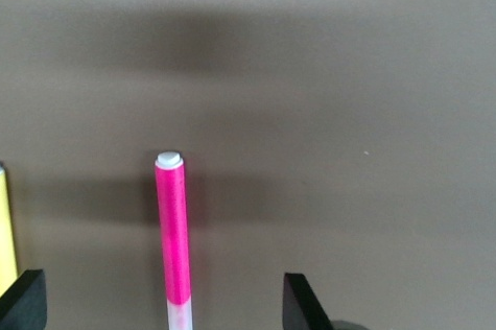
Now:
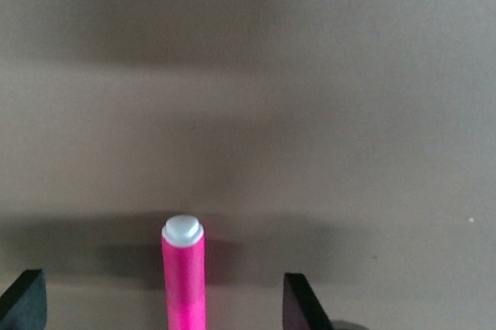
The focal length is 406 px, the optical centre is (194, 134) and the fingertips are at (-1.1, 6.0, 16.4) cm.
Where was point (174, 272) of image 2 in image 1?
[164, 193]
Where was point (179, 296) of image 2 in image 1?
[167, 213]
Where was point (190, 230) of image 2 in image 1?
[174, 158]
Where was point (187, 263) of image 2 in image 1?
[172, 185]
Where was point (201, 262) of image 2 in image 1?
[181, 183]
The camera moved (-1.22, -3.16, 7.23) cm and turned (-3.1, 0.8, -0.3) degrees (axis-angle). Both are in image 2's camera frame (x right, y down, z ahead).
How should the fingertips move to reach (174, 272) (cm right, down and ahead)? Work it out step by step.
In image 1: (164, 193)
Lens distortion: small
Corrected for the turn = (164, 193) rotated by (3.1, -0.8, 0.3) degrees = (158, 171)
Shift in y = 171 - 272 = -101 px
Pixels from centre = 171 - 134 = 37 px
Depth = (focal length * move down - pixels from centre * move ahead) / shift = (406 * (-3.16) - 37 * 7.23) / (-101) = (-1282.96 - 267.51) / (-101) = -1550.47 / (-101) = 15.4 cm
Right of the camera = (x - centre x) * depth / focal length = (174 - 194) * 15.4 / 406 = -0.8 cm
Down from the camera = (y - centre y) * depth / focal length = (272 - 134) * 15.4 / 406 = 5.2 cm
From the fingertips = (right, down, depth) - fingertips = (-0.8, 5.2, 15.4) - (-1.1, 6.0, 16.4) = (0.3, -0.8, -1.0) cm
Between the fingers? yes
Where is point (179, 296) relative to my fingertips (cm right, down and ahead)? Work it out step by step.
In image 1: (167, 213)
Lens distortion: small
Corrected for the turn = (167, 213) rotated by (3.1, -0.8, 0.3) degrees = (161, 190)
Shift in y = 190 - 296 = -106 px
Pixels from centre = 190 - 134 = 56 px
Depth = (focal length * move down - pixels from centre * move ahead) / shift = (406 * (-3.16) - 56 * 7.23) / (-106) = (-1282.96 - 404.88) / (-106) = -1687.84 / (-106) = 15.9 cm
Right of the camera = (x - centre x) * depth / focal length = (179 - 194) * 15.9 / 406 = -0.6 cm
Down from the camera = (y - centre y) * depth / focal length = (296 - 134) * 15.9 / 406 = 6.3 cm
From the fingertips = (right, down, depth) - fingertips = (-0.6, 6.3, 15.9) - (-1.1, 6.0, 16.4) = (0.5, 0.3, -0.5) cm
Between the fingers? yes
